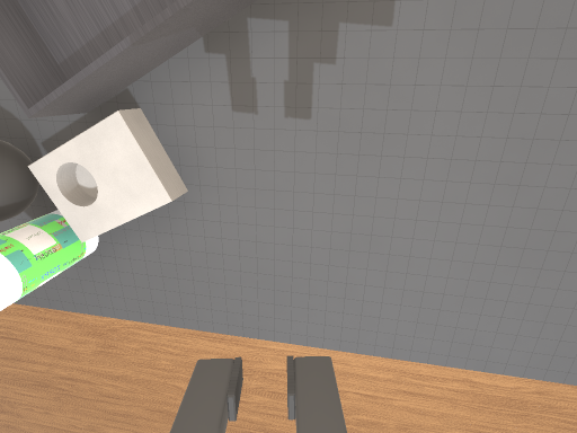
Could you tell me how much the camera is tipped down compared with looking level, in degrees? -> 66 deg
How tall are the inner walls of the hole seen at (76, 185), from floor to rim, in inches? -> 0.7 in
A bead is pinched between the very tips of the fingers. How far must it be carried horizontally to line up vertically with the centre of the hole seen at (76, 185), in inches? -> 7.0 in
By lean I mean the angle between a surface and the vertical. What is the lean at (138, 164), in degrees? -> 90 deg
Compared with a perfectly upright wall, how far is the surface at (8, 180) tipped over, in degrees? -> 12 deg
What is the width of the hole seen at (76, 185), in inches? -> 1.4 in
